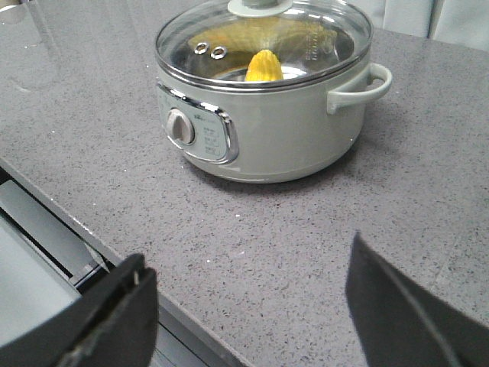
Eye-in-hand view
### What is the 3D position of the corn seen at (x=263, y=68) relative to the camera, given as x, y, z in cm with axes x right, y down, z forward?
[2.7, -13.0, 46.3]

